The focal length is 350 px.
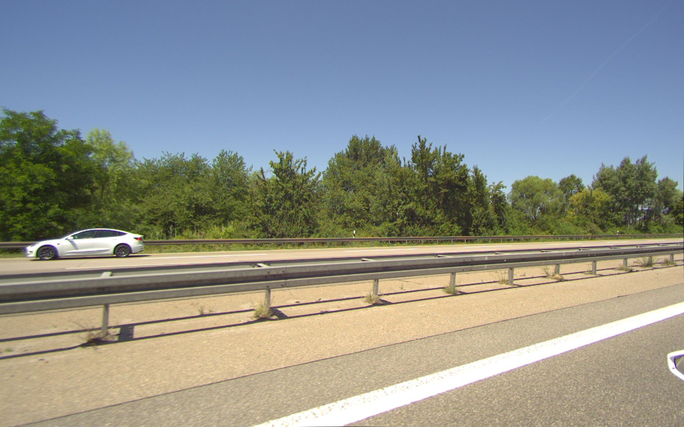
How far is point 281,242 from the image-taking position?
28.3m

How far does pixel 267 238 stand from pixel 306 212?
6.02m

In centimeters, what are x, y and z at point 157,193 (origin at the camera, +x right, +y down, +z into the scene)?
(-2653, -304, 4985)

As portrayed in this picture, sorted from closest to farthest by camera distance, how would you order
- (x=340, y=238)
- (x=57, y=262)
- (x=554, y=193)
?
(x=57, y=262) → (x=340, y=238) → (x=554, y=193)

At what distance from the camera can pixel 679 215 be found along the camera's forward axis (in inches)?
3090

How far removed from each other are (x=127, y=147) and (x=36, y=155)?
18.4 feet

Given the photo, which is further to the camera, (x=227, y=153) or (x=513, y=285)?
(x=227, y=153)

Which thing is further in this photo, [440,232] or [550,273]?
[440,232]

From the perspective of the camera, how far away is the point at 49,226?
864 inches

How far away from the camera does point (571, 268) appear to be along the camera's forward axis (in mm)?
10946

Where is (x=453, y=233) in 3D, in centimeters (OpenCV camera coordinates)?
(1211, 182, 3890)

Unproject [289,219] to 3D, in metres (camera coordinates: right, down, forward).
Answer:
(-4.59, 0.26, 29.32)

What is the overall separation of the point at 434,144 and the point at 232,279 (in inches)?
1442

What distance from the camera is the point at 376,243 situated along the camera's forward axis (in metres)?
29.8

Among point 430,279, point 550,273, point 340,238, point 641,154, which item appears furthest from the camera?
point 641,154

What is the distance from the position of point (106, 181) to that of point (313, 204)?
14.9 metres

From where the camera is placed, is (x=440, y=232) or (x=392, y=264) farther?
(x=440, y=232)

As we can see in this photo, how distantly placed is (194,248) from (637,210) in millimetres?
83843

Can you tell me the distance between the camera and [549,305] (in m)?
6.02

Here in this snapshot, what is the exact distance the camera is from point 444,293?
6951 mm

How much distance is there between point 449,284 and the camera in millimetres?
7226

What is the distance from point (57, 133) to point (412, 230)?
94.8ft

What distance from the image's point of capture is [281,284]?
4975 mm
